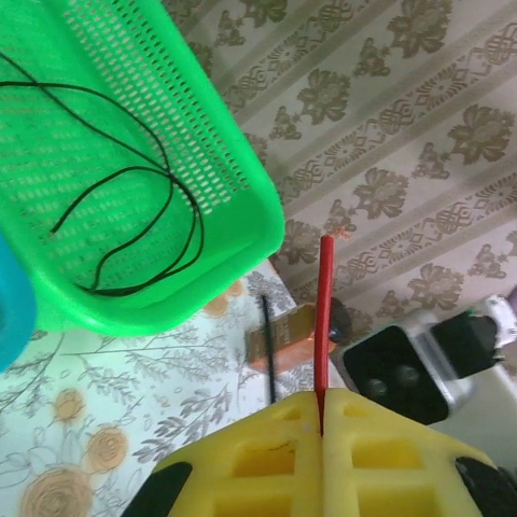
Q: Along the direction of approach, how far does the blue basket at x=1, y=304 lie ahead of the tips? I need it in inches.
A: 2.9 inches
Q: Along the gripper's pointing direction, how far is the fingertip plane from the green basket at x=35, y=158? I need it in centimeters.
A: 25.9 centimeters
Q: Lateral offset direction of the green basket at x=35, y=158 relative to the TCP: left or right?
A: left
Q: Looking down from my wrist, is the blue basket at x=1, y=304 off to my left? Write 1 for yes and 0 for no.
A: 1
